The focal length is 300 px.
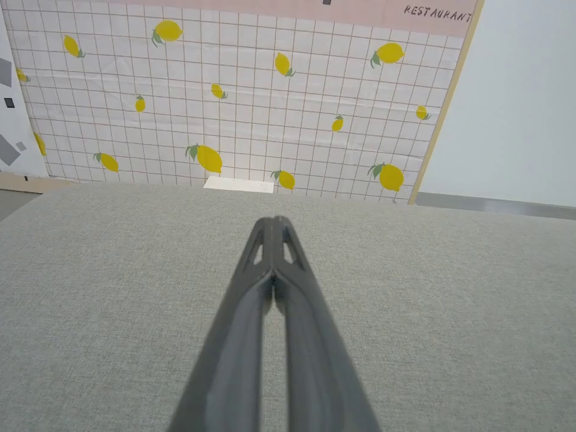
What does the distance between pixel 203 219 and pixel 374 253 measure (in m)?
0.20

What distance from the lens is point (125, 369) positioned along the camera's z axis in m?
0.20

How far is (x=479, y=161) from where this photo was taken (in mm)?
1142

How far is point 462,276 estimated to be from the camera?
0.32 metres

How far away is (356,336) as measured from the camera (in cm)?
24.0

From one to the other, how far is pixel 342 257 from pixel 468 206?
1142mm

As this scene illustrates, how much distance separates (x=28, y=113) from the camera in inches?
32.68

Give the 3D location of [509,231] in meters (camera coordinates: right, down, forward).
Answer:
(0.307, 0.022, 0.426)

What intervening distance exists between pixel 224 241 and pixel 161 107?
27.36 inches

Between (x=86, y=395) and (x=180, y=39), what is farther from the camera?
(x=180, y=39)

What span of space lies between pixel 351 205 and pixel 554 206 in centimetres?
128.0

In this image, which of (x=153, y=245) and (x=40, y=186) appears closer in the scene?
(x=153, y=245)

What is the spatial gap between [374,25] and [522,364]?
2.598 ft

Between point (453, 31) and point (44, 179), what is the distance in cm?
135.6

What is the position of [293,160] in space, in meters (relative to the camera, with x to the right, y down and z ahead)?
(0.015, -0.179, 0.935)

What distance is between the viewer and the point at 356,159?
36.88 inches

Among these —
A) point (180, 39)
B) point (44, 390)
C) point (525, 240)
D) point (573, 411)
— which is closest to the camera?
point (44, 390)

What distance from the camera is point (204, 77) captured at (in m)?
0.80

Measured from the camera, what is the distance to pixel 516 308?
28.7cm

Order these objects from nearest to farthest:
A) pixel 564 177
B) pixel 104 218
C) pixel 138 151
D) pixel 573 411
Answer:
pixel 573 411 → pixel 104 218 → pixel 138 151 → pixel 564 177

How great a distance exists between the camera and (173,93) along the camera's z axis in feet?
2.68

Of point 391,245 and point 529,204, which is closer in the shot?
point 391,245

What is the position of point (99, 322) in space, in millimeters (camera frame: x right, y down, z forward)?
(-150, 85, 221)
